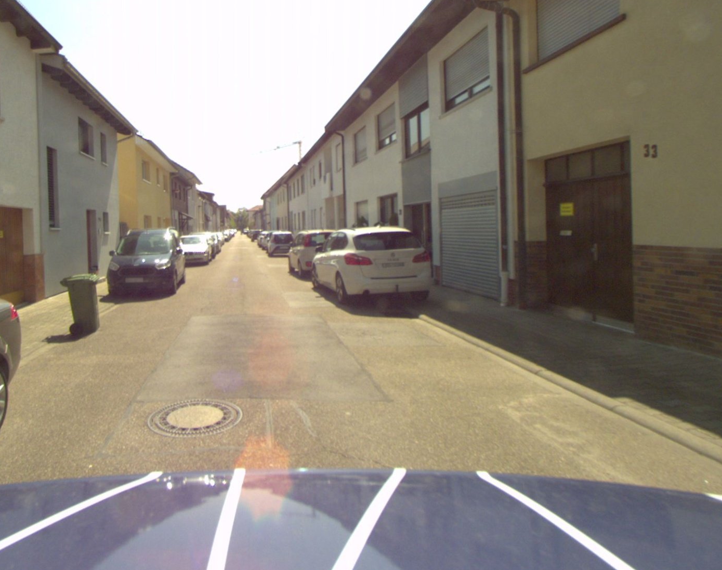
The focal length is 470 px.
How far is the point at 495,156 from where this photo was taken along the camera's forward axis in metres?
9.68

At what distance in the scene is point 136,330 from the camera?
25.1ft

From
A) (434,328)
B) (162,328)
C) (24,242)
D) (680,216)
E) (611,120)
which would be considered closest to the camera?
(680,216)

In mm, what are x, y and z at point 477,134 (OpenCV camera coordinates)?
(2206, -3071, 10222)

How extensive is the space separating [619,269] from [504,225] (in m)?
2.20

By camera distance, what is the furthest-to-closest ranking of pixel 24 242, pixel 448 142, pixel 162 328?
1. pixel 448 142
2. pixel 24 242
3. pixel 162 328

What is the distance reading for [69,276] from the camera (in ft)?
37.8

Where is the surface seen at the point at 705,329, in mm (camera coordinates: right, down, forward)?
(3457, 408, 6183)

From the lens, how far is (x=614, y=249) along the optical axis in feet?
25.2

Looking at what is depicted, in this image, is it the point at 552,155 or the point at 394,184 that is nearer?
the point at 552,155

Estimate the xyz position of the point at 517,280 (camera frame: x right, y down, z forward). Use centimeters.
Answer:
(259, -12, 943)

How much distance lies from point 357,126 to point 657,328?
14714 millimetres

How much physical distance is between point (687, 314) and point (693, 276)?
1.39 ft

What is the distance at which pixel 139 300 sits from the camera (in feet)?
36.4

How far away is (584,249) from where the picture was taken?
8214 mm

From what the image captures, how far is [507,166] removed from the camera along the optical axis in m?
9.29

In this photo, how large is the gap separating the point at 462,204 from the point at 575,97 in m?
3.64

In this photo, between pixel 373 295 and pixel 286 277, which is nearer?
pixel 373 295

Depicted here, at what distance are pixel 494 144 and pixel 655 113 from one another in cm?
345

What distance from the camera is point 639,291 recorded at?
22.6ft

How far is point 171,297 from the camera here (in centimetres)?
1123

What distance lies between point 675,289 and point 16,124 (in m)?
11.3

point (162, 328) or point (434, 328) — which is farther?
point (434, 328)
